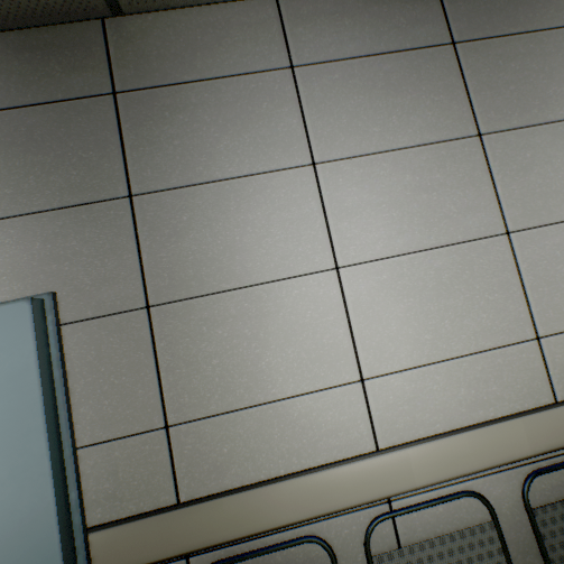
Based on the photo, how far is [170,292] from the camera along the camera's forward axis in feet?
5.13

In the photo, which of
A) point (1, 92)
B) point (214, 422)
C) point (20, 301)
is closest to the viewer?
point (20, 301)

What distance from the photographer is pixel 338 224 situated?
1576 millimetres

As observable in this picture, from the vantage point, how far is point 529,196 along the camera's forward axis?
157 centimetres

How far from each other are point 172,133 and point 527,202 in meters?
1.67

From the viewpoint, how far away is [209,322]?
1.55 metres

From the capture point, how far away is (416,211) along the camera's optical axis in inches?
62.0

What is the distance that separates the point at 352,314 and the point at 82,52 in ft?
5.57

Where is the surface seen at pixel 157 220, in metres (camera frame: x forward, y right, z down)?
(1.59, -0.53, -0.27)

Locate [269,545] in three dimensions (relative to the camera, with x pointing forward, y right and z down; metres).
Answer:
(1.45, -0.04, 1.00)

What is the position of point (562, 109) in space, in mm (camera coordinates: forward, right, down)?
(1602, 1381, -850)

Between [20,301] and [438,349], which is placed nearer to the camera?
[20,301]

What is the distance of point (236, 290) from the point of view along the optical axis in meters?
1.56

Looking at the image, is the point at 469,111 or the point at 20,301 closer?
the point at 20,301

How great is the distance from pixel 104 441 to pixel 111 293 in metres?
0.58

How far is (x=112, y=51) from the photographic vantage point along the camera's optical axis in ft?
5.40

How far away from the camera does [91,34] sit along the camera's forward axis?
65.1 inches

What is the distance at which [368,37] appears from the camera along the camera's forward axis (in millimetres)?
1640

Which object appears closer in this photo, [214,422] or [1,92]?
[214,422]

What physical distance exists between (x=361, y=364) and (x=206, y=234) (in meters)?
0.87

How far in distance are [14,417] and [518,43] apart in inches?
105

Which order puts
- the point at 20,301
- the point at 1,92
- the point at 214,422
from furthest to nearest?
the point at 1,92
the point at 214,422
the point at 20,301

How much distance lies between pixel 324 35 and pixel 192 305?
1412 millimetres
